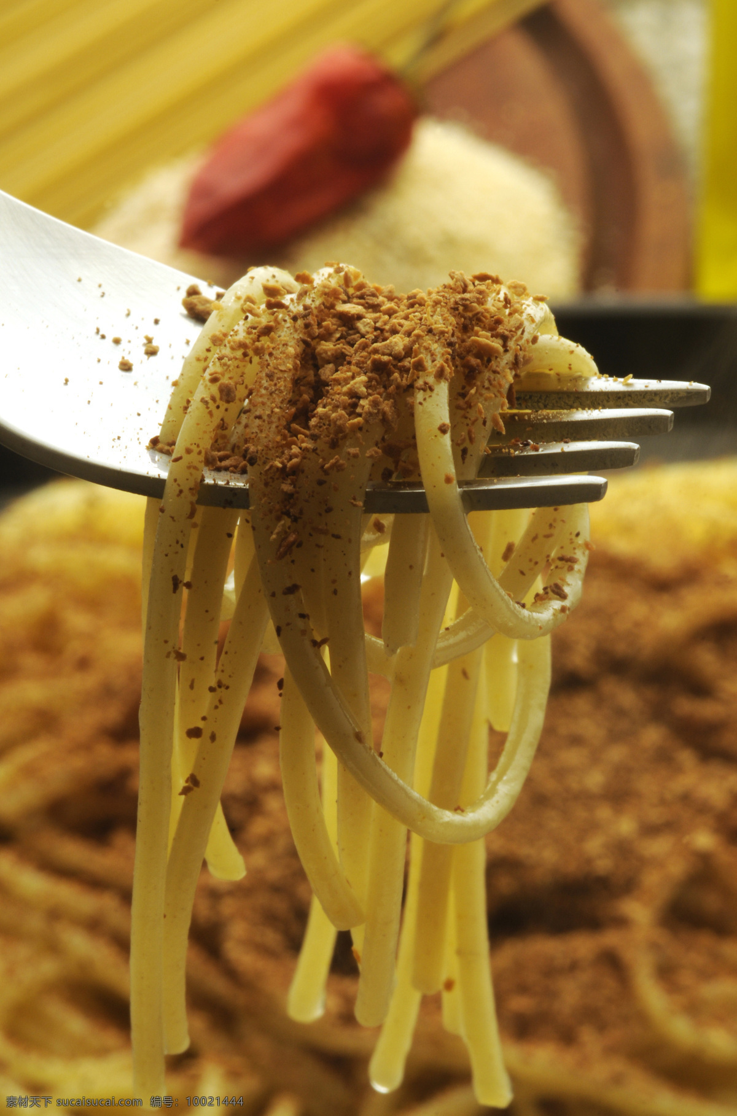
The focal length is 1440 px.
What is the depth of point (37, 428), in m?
0.17
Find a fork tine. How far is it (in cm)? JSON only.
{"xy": [619, 394], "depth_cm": 17.2}
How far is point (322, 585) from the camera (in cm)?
16.1
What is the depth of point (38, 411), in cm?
17.0
